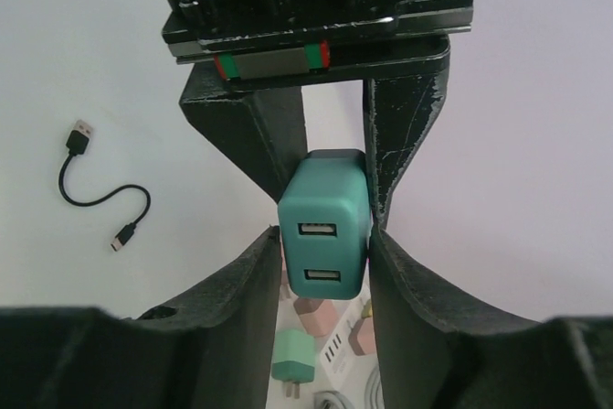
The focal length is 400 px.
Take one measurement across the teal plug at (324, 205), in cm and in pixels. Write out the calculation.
Real size ≈ 5.3 cm
Endpoints: (324, 150), (324, 298)
Apparent size = 298 - 150 = 148 px
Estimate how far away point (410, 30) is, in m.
0.099
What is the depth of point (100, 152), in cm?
31.2
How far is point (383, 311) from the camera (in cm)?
10.6
